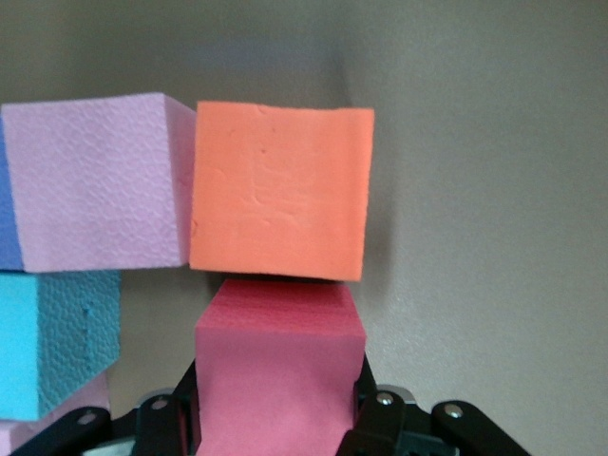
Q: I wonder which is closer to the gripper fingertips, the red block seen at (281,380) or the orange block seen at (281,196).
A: The red block.
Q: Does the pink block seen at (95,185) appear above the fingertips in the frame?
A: Yes.
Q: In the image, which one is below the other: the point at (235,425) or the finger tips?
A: The point at (235,425).
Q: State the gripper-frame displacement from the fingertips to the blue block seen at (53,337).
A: Left 9.2 centimeters, up 1.7 centimeters, back 1.2 centimeters.
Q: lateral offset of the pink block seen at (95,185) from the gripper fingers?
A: Left 6.2 centimeters.
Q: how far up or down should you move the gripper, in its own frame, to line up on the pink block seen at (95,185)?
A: Up 7.9 centimeters.
